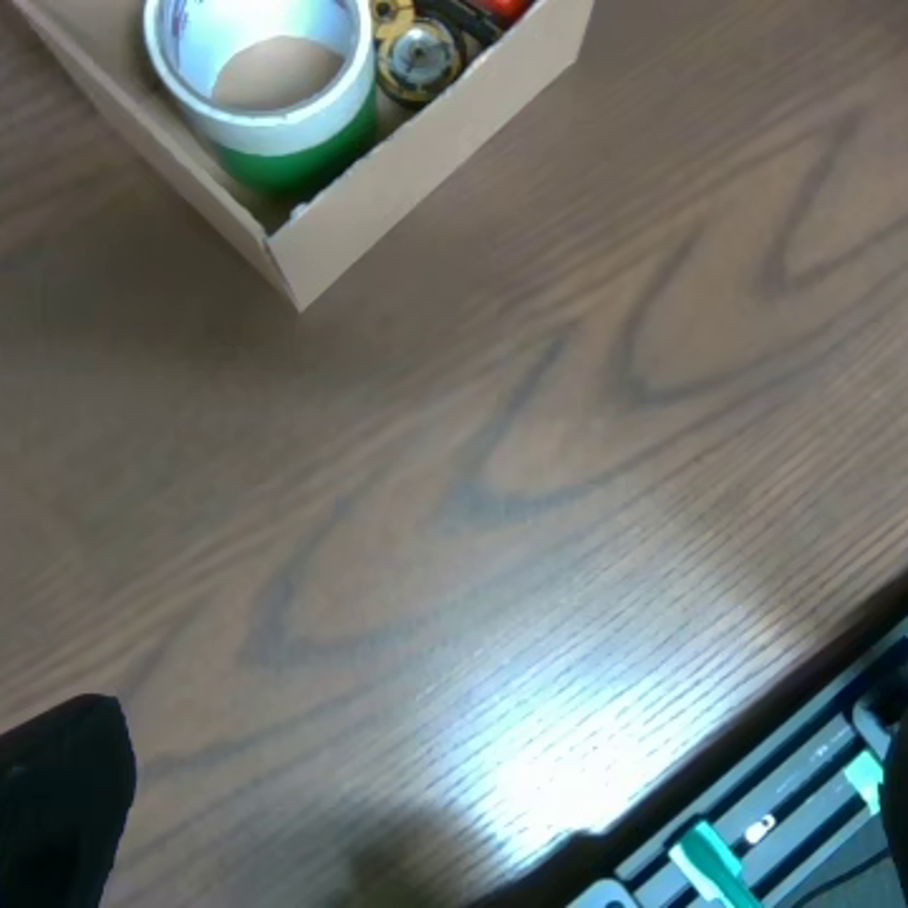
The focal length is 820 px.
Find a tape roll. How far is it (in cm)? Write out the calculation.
Location: (286, 139)
Edges: (175, 97), (372, 97)
Size in pixels = 372 - 175 = 197 px
Actual size: about 7.5 cm
Distance from the camera = focal length * actual size / size in pixels = 820 * 7.5 / 197 = 31.2 cm
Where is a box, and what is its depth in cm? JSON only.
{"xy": [303, 240], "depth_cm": 32.5}
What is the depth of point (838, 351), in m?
0.412
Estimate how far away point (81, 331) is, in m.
0.381
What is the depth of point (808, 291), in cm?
41.4
